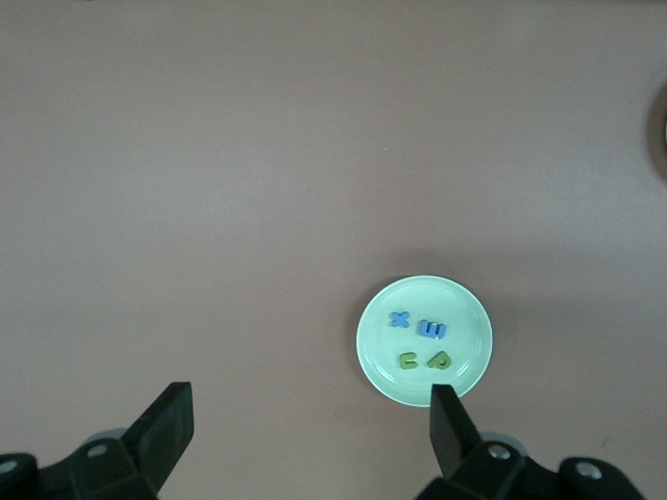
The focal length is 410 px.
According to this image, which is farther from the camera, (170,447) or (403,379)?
(403,379)

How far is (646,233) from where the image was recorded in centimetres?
59.9

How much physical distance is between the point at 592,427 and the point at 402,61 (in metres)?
0.632

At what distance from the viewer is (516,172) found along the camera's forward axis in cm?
59.6

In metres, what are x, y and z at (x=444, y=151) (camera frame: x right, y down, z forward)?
(0.159, -0.152, 0.597)

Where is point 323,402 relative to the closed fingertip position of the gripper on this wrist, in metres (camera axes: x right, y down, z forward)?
(-0.011, 0.172, 0.472)

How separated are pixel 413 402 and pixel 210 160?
47.6cm

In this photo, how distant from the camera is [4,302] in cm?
63.6

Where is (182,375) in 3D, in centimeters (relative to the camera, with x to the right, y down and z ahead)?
(-24.5, 19.2, 63.9)

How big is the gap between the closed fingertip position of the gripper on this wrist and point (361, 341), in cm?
44.8

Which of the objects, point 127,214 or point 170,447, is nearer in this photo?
point 170,447

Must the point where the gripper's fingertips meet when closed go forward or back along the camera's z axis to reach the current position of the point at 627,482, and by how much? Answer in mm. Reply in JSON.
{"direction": "back", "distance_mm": 71}

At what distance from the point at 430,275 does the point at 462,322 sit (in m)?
0.086

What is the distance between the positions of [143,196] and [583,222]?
666mm

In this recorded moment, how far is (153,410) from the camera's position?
0.126 meters

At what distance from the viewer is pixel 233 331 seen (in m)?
0.630

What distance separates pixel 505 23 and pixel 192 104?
1.556 feet

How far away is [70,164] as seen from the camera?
614 mm

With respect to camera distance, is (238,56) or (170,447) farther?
(238,56)

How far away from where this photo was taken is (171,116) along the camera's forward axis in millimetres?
604

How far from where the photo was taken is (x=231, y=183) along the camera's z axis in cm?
61.0

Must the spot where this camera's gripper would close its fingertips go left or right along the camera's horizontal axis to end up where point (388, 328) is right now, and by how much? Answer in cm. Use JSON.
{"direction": "right", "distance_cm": 8.9}

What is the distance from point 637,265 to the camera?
60.3 centimetres

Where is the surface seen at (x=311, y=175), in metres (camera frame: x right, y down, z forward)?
(-0.039, -0.118, 0.605)

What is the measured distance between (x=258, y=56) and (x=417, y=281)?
407mm
